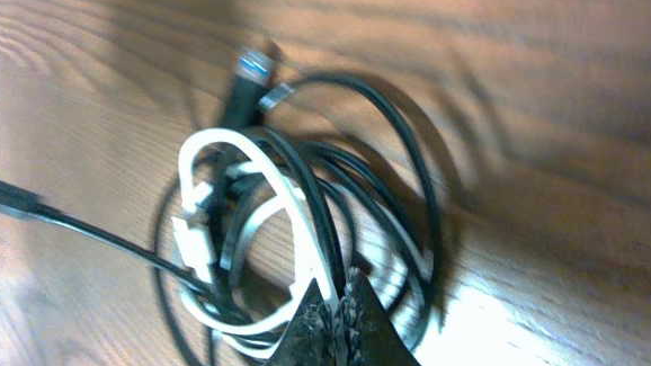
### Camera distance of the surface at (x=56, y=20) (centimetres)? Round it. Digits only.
30

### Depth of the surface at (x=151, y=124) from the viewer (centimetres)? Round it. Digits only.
22

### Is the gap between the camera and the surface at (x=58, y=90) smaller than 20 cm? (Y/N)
N.

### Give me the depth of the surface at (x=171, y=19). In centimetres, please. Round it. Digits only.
21

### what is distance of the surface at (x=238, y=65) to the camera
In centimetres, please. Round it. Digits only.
18

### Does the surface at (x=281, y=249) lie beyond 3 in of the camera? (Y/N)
Y.

